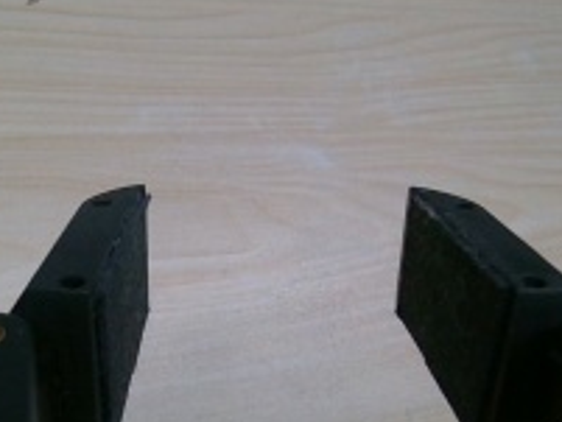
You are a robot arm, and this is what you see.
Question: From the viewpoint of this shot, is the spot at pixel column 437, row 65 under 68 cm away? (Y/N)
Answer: Y

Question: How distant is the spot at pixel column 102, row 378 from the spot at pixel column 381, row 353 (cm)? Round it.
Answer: They're about 14 cm apart.

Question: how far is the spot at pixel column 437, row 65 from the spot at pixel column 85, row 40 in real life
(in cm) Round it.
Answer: That's roughly 18 cm.

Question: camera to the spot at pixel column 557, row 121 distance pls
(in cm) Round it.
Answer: The camera is 33 cm from the spot at pixel column 557, row 121.

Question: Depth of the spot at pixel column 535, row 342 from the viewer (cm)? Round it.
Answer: About 8 cm from the camera.

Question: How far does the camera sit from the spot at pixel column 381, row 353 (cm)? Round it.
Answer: Roughly 21 cm from the viewpoint.

